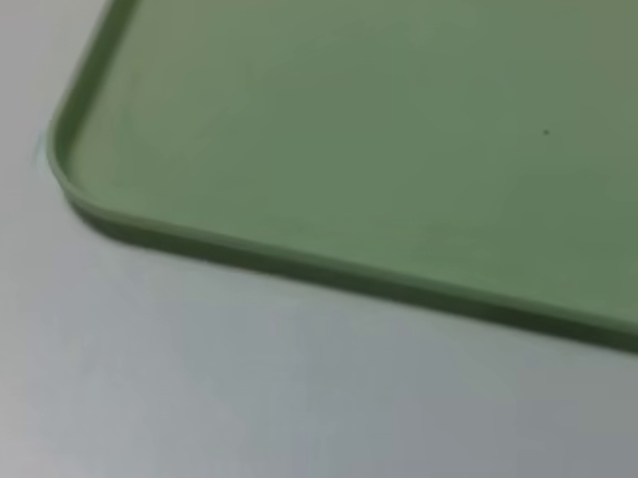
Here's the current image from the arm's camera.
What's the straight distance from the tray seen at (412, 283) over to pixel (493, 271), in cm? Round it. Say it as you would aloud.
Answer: Three centimetres.
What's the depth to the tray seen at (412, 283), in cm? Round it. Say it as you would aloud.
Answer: Forty centimetres.
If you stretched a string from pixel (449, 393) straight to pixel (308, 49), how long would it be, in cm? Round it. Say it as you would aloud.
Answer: Sixteen centimetres.
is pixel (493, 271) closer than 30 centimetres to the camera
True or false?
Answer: False.
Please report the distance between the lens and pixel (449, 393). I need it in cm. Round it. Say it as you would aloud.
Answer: Thirty-eight centimetres.
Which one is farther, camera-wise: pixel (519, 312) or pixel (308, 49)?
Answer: Pixel (308, 49).
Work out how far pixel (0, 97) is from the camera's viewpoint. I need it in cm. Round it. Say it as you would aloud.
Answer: Forty-five centimetres.
